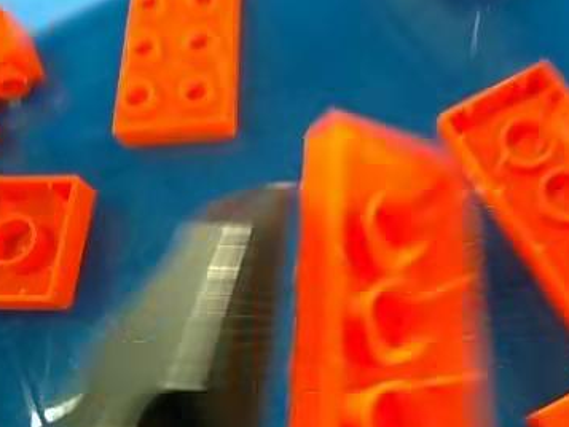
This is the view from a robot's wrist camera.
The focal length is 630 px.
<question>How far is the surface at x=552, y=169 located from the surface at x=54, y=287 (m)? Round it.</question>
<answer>~0.12 m</answer>
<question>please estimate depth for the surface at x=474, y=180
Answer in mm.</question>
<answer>~141 mm</answer>
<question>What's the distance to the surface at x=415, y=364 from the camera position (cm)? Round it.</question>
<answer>~10 cm</answer>
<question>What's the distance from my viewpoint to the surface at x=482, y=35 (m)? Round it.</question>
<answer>~0.17 m</answer>
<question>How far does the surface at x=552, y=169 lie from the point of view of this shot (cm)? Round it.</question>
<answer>~13 cm</answer>
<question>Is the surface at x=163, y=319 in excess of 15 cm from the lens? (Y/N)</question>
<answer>N</answer>
